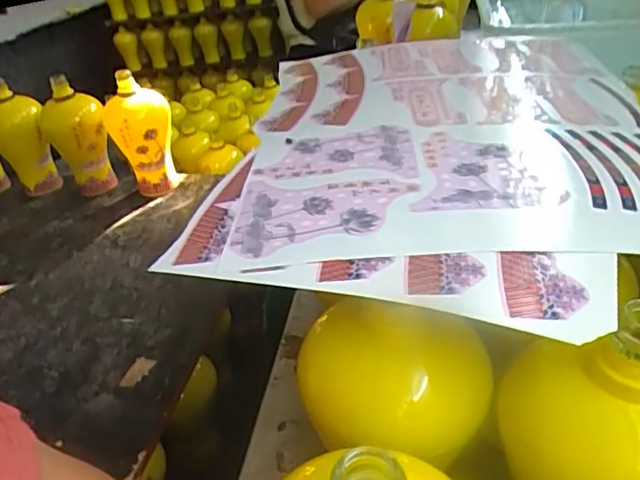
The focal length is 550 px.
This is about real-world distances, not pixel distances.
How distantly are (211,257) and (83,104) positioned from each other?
2.144ft

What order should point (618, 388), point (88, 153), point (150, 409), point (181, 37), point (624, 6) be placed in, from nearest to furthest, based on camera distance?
point (618, 388) → point (150, 409) → point (624, 6) → point (88, 153) → point (181, 37)

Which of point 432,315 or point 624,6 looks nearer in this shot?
point 432,315

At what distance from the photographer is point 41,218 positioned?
91.5 cm

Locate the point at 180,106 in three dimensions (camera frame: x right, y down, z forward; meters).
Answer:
(-0.355, -0.338, 1.397)

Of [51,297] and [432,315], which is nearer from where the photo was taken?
[432,315]

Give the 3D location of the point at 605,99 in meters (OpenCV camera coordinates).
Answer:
(0.279, -0.137, 0.549)

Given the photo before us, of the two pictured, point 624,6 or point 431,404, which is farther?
point 624,6

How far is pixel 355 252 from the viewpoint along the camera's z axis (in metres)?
0.304

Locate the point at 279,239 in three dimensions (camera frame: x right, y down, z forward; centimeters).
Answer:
(-2.4, 0.0, 32.4)

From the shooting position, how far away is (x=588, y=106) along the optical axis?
55.2 centimetres

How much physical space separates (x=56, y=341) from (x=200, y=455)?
0.892 ft

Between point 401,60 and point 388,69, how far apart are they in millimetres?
16

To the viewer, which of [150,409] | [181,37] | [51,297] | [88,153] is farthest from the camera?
[181,37]

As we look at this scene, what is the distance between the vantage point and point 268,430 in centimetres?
47.1

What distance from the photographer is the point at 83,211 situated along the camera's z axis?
925 millimetres

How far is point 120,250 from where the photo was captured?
2.755 ft

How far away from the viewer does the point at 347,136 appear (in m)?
0.432

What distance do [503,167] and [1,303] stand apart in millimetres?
702

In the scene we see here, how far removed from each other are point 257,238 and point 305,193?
0.185ft

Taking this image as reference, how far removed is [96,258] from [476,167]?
2.098 ft

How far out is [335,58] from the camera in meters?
0.589

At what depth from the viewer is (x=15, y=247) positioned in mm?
863
